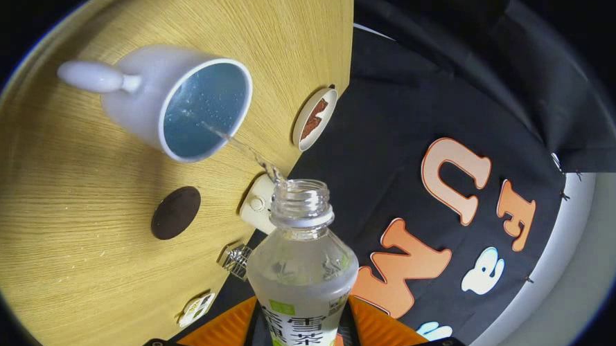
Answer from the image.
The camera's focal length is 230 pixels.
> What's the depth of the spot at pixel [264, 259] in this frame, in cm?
Roughly 9.8 cm.
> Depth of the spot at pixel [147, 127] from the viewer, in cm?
Roughly 10.0 cm.
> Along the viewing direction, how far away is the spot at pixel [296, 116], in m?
Roughly 0.555 m.
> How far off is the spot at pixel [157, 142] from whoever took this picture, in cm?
Roughly 10.3 cm.
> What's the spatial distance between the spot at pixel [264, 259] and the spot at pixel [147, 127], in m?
Roughly 0.102 m.
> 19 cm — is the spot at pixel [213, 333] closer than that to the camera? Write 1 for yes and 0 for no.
1
